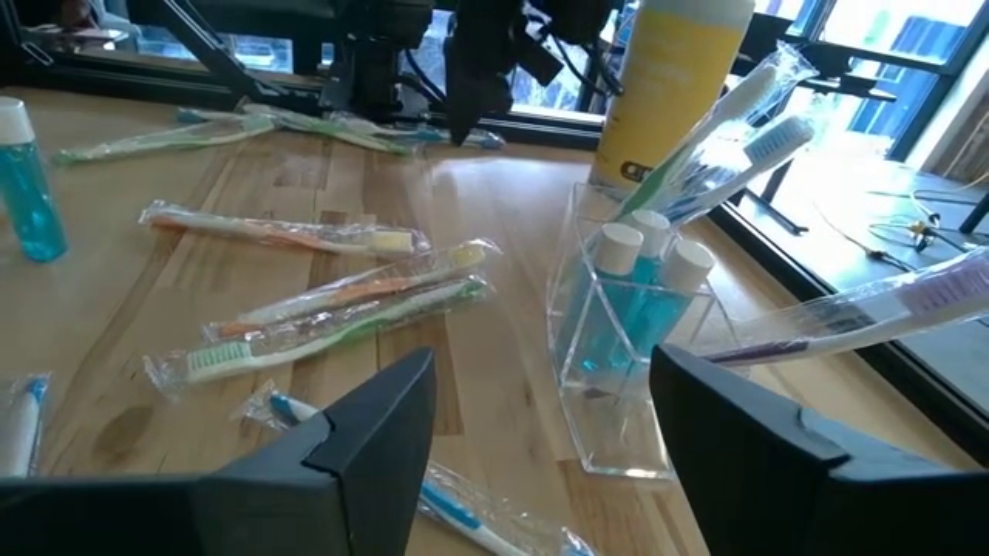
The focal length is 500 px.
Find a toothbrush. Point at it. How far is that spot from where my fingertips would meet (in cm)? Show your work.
Where the fingertips would meet: pixel (552, 362), depth ≈ 10.9 cm
Toothbrush: pixel (465, 255), depth ≈ 37.2 cm
Ahead = object depth − fingertip depth = 37.2 − 10.9 = 26.3 cm
Right of the fingertips ≈ -3.9 cm
Down from the fingertips ≈ -3.5 cm
Distance = √(ahead² + right² + down²) = √(26.3² + (-3.9)² + (-3.5)²) = 26.8 cm
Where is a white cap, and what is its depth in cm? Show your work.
Pixel: (16, 122)
Edges: (17, 99), (17, 144)
Span in pixels = 144 − 99 = 45 px
True span ≈ 2.4 cm
Distance = focal length × true span / span in pixels = 500 × 2.4 / 45 = 26.7 cm
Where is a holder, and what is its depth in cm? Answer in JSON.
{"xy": [637, 457], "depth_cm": 26.3}
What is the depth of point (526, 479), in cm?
23.9
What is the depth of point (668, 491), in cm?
24.9
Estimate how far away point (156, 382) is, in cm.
24.4
